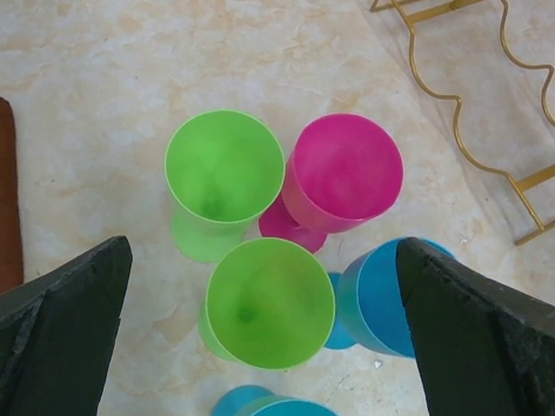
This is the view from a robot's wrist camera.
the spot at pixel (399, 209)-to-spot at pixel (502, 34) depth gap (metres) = 0.110
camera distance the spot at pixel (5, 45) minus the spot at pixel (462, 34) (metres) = -0.138
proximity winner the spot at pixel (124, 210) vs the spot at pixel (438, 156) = spot at pixel (124, 210)
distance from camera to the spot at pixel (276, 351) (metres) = 0.318
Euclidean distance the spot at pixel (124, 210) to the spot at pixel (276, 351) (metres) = 0.223
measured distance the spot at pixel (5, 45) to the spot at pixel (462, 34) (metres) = 0.563
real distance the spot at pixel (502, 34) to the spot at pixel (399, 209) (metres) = 0.314
